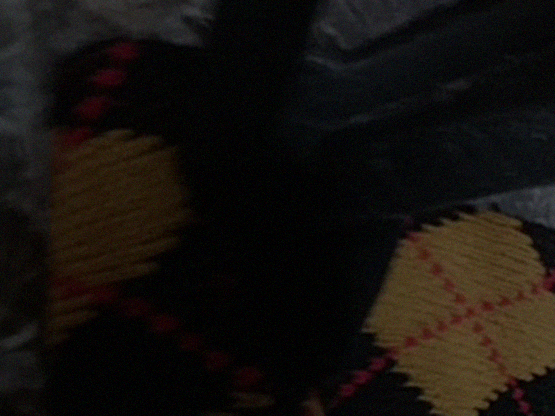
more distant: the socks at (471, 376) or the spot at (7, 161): socks at (471, 376)
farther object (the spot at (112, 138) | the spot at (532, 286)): spot at (532, 286)
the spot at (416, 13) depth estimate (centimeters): 11
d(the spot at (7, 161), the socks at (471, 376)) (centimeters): 8
